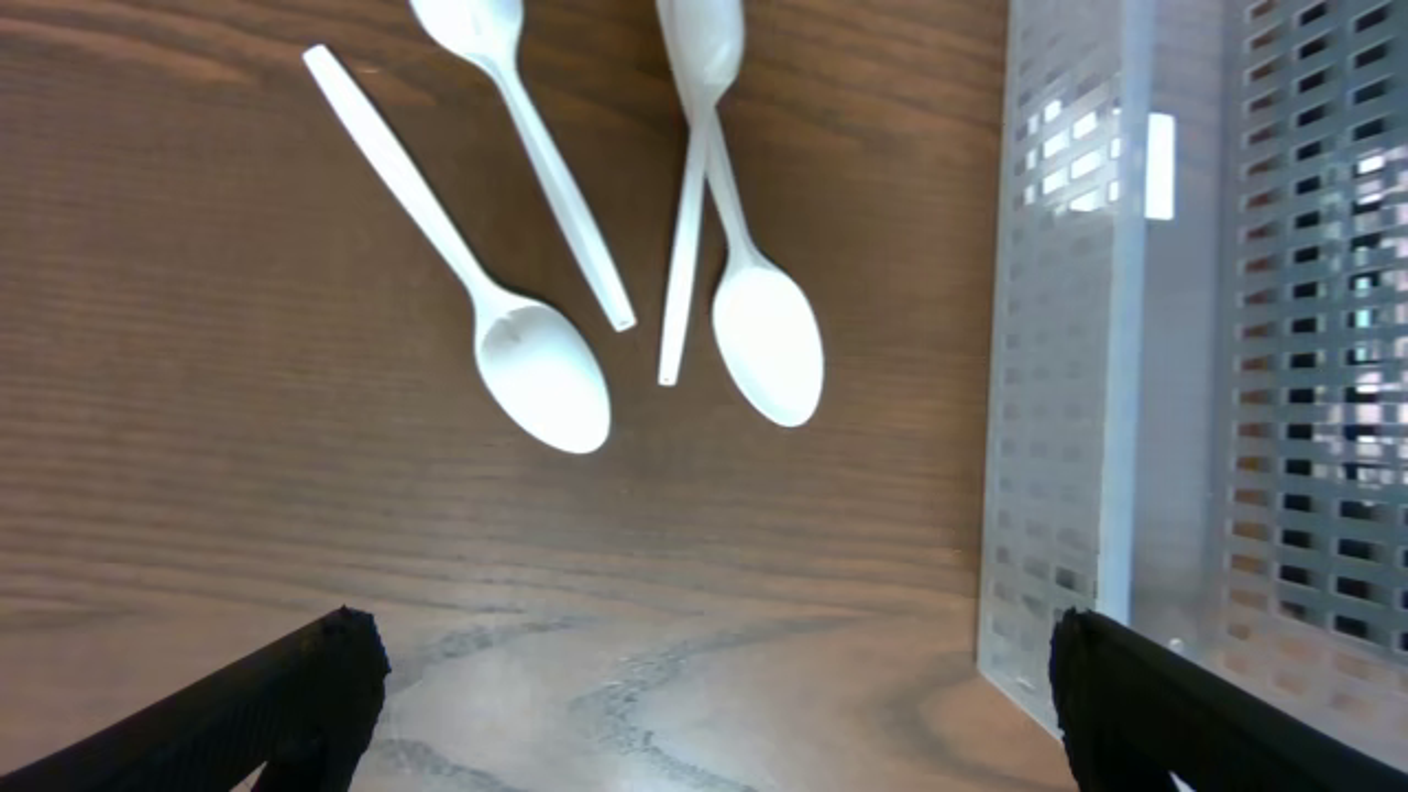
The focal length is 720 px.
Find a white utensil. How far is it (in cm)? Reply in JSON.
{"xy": [540, 370], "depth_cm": 24.9}
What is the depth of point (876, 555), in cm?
27.8
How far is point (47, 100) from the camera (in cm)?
23.3
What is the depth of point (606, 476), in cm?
26.1
